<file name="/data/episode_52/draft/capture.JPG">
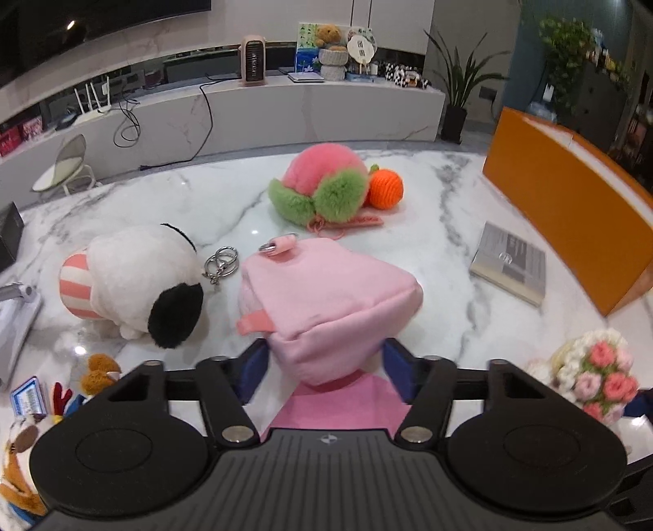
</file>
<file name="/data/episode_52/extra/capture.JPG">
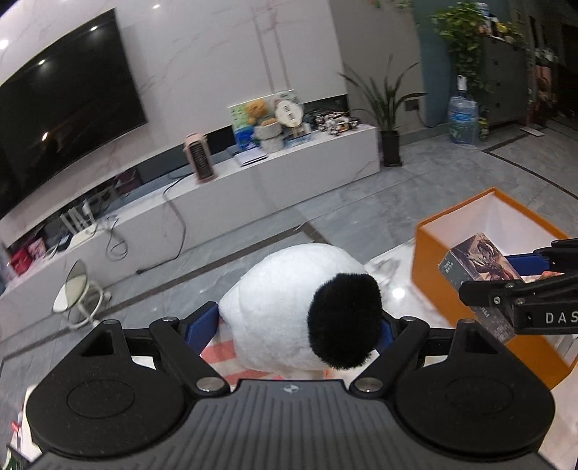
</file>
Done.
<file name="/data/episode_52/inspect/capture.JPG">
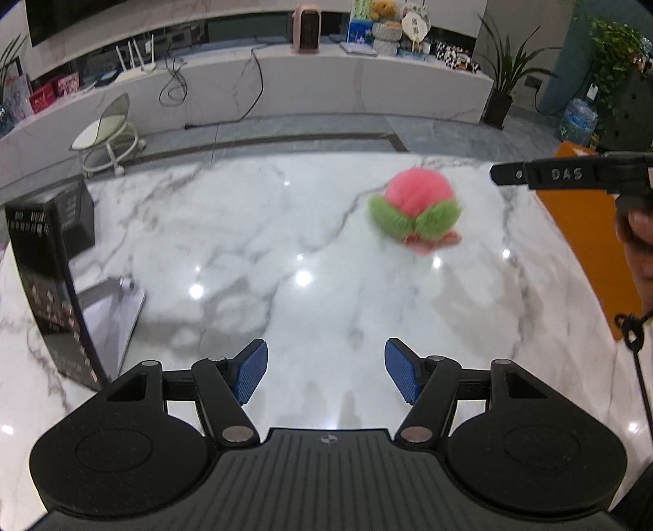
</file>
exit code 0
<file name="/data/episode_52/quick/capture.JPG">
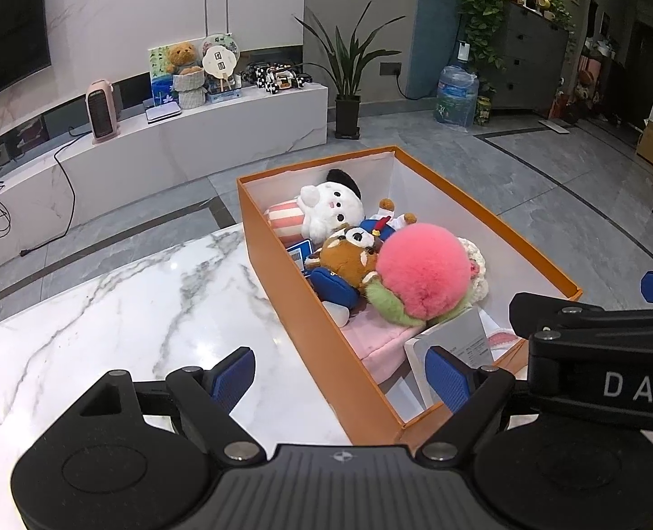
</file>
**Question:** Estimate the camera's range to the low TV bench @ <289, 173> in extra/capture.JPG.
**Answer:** 54.8 inches

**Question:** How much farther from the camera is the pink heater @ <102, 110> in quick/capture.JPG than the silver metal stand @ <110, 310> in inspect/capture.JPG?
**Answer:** 28.2 inches

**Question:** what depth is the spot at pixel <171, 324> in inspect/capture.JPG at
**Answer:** 10.1 inches

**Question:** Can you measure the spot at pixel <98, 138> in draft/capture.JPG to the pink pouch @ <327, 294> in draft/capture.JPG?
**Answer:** 56.8 inches

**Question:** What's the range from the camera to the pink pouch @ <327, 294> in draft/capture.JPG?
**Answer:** 6.1 inches

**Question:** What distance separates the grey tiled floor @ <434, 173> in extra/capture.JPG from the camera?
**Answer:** 58.2 inches

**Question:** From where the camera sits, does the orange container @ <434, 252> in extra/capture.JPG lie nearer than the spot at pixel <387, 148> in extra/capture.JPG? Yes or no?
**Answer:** yes

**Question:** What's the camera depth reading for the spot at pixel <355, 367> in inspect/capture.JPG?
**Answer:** 9.9 inches

